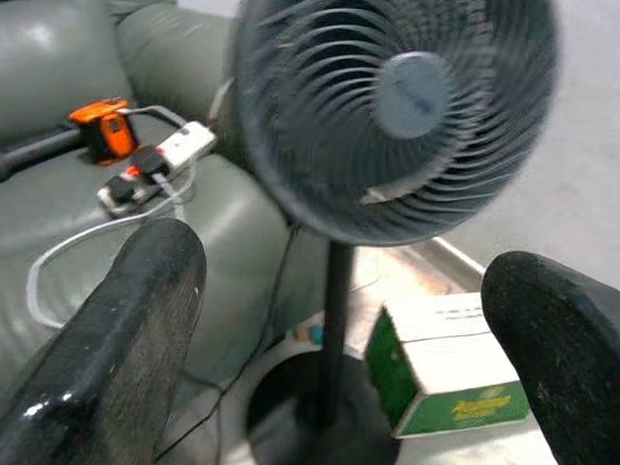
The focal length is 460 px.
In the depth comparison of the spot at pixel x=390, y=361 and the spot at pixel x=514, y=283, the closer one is the spot at pixel x=514, y=283.
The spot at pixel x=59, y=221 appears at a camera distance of 64.6 cm.
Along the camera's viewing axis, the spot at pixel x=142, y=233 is 9.4 cm out.
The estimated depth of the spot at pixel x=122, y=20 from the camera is 92.7 cm.
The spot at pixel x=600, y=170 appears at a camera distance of 76.8 cm.
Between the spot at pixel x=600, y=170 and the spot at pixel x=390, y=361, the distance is 49.8 cm.
